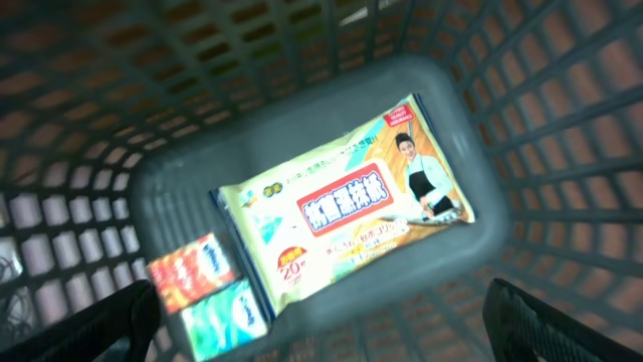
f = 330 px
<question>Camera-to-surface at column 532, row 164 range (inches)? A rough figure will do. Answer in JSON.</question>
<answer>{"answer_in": 10}</answer>
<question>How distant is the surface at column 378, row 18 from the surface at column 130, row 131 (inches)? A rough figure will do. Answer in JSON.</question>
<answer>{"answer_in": 9}</answer>
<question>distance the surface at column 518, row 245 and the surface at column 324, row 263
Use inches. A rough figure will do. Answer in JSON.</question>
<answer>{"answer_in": 7}</answer>
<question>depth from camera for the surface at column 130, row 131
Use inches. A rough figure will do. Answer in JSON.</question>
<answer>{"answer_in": 12}</answer>
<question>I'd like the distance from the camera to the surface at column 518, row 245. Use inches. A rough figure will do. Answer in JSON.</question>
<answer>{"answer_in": 11}</answer>
